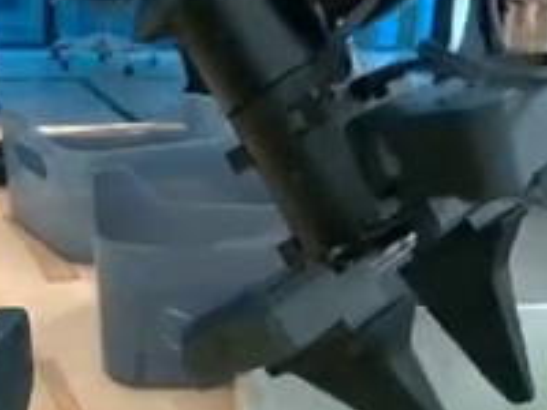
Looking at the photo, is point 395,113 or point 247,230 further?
point 247,230

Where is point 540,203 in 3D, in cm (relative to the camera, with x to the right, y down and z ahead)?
(97.2, -0.5, 326.1)

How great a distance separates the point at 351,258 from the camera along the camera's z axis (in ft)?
0.98

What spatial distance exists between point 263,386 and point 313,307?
5.2 cm

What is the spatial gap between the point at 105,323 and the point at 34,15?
362.8 cm

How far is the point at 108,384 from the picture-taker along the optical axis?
1.516 ft

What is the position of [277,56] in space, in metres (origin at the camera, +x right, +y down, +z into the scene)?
(0.001, -0.052, 0.311)

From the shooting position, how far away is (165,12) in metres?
0.33

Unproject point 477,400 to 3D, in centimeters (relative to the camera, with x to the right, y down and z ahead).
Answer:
(9.3, 9.0, 40.9)

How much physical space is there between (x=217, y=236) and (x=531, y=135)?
0.33 m

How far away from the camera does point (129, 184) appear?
539 mm

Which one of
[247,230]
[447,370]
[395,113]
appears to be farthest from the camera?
[247,230]

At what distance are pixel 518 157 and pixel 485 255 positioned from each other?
81 millimetres

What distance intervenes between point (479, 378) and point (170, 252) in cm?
15.7

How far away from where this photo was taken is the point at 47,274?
23.01 inches

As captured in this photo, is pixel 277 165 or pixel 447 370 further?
pixel 447 370

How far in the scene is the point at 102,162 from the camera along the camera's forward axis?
572mm

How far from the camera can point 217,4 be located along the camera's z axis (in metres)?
0.31

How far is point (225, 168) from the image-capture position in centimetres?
65.5

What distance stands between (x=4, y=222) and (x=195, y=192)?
0.490 feet

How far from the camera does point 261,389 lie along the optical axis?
1.038ft

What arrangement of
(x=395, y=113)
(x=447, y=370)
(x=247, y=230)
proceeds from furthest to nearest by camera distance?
1. (x=247, y=230)
2. (x=447, y=370)
3. (x=395, y=113)
